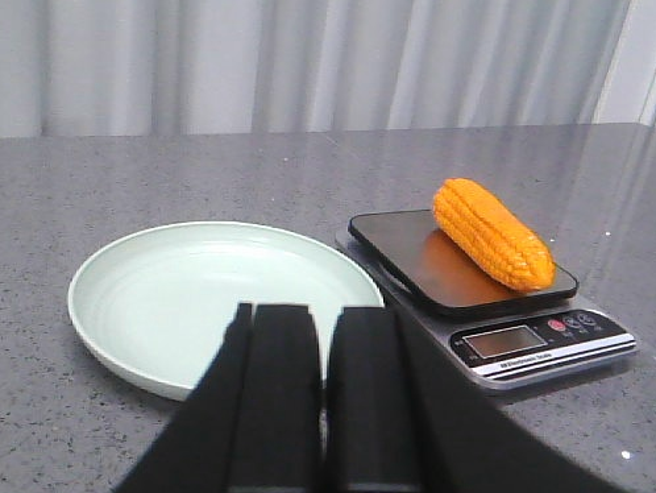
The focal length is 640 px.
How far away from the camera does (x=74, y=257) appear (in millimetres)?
483

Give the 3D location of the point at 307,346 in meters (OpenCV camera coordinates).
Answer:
(-0.003, 0.016, 0.104)

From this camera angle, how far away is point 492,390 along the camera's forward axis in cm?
39.4

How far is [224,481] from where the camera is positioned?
73mm

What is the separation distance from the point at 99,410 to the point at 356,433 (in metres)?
0.297

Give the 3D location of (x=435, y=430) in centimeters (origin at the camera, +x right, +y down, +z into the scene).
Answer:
(1.3, 2.1, 7.8)

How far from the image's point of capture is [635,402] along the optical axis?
1.361 ft

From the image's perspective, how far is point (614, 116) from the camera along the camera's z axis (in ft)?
3.622

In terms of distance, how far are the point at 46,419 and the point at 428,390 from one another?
11.98 inches

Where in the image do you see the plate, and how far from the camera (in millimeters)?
(157, 298), 442 millimeters

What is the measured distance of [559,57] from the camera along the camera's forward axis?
0.984 meters

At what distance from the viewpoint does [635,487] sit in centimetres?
35.1

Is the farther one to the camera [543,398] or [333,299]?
[333,299]

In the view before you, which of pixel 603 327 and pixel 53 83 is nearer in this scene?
pixel 603 327

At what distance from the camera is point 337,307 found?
1.510ft

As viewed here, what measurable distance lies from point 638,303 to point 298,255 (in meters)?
0.280

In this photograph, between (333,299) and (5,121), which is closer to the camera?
(333,299)

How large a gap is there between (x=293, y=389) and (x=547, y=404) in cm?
34.6
